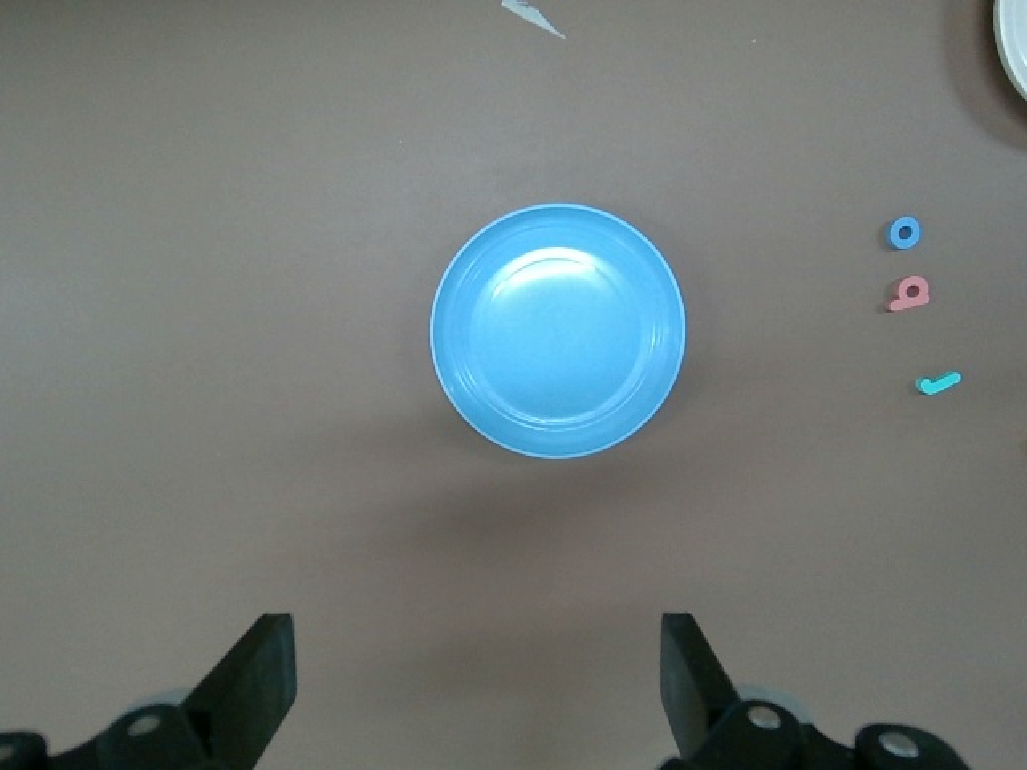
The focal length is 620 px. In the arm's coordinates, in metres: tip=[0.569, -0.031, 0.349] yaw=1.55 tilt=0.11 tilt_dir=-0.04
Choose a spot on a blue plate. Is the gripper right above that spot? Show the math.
Blue plate: pixel (557, 313)
Going straight down, the gripper lands at: (506, 385)
Gap right in the image ≈ 0.043 m
Gap up in the image ≈ 0.056 m
Image right, in the arm's axes = (cos(yaw), sin(yaw)) = (cos(1.55), sin(1.55)) = (0.021, 1.000)
Image up, in the arm's axes = (-sin(yaw), cos(yaw)) = (-1.000, 0.021)
Move = gap right × image right + gap up × image up = 0.043 × (0.021, 1.000) + 0.056 × (-1.000, 0.021) = (-0.055, 0.044) m
New position = tip + move = (0.569, -0.031) + (-0.055, 0.044) = (0.514, 0.013) m
Distance to move = √((-0.055)² + 0.044²) = 0.070 m
Lined up (within 0.02 m)? 0.070 ≥ 0.02, so no
